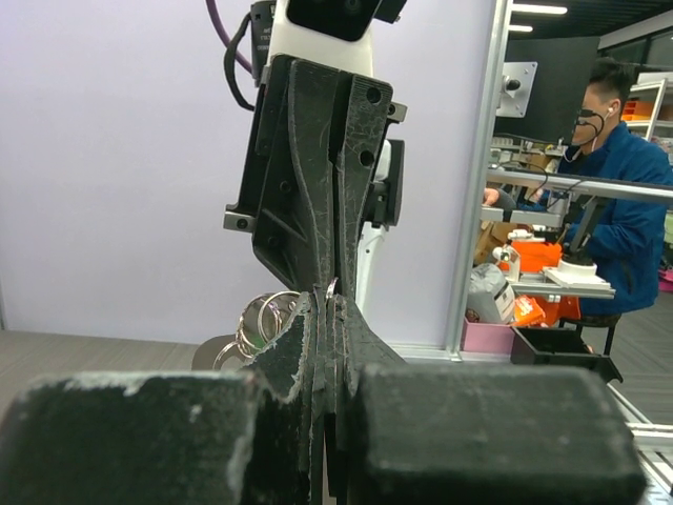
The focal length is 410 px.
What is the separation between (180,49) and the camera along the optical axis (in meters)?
0.761

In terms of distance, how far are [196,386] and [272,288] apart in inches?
33.76

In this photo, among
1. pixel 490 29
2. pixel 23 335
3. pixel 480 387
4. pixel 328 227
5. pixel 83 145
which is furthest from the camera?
pixel 23 335

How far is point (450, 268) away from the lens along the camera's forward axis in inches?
34.30

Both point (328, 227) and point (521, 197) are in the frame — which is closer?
point (328, 227)

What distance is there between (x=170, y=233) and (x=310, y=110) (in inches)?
29.07

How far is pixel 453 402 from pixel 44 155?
1000mm

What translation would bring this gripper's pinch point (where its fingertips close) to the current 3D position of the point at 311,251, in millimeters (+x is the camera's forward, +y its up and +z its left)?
(21, 19, 7)

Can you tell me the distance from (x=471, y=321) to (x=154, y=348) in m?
0.681

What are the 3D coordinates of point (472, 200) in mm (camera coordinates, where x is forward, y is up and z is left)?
(813, 107, -267)

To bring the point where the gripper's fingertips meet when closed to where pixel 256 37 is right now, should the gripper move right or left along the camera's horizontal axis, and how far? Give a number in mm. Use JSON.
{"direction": "left", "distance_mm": 48}

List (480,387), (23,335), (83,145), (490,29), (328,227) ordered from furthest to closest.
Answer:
(23,335) > (83,145) > (490,29) > (328,227) > (480,387)

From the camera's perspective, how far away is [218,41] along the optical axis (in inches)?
29.75

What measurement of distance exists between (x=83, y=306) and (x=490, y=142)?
0.912 metres

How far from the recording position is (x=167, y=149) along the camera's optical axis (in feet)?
2.647

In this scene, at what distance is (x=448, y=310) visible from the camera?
2.939ft

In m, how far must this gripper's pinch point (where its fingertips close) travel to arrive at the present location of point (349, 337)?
0.051

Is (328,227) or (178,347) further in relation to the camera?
(178,347)

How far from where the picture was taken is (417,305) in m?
0.895

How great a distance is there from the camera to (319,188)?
0.180 metres

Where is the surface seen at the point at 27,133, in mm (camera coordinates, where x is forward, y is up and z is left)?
(801, 239, 608)

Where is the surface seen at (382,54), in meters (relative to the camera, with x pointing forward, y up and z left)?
(0.751, 0.367, -0.082)

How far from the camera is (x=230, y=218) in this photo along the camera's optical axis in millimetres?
226

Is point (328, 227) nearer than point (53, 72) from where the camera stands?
Yes

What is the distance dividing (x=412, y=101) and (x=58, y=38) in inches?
26.35

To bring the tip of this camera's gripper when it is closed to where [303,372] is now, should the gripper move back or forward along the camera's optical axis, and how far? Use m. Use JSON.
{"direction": "back", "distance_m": 0.071}

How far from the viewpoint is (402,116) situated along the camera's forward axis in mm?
223
